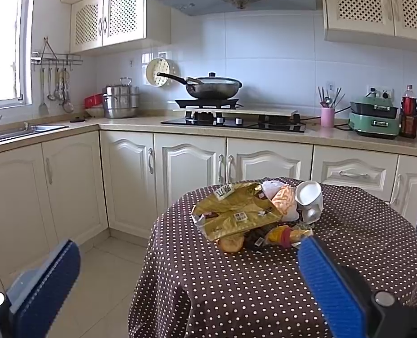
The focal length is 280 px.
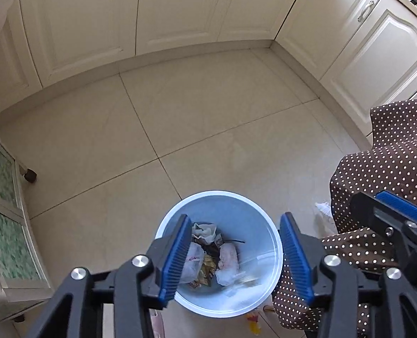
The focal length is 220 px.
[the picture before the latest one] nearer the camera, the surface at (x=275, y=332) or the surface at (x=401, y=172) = The surface at (x=275, y=332).
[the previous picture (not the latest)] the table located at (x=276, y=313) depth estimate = 31.1 centimeters.
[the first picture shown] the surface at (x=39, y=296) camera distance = 7.5 centimeters.
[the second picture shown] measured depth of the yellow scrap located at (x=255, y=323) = 51.9 centimeters.
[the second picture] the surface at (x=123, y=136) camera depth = 72.4 centimeters.
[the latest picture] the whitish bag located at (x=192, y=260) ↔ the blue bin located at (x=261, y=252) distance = 16.8 centimeters.
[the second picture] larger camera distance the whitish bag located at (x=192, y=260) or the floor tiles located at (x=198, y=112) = The floor tiles.
